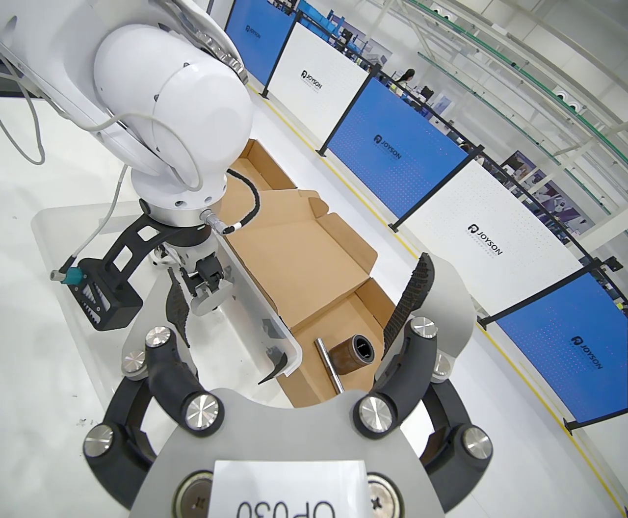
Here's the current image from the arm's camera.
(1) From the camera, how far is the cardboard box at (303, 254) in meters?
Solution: 0.501 meters
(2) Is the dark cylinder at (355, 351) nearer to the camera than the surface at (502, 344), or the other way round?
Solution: The dark cylinder at (355, 351)
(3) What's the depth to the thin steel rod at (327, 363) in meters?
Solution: 0.416 meters
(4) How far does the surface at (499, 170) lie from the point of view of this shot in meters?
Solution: 2.230 meters
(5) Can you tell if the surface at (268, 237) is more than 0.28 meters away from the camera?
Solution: Yes
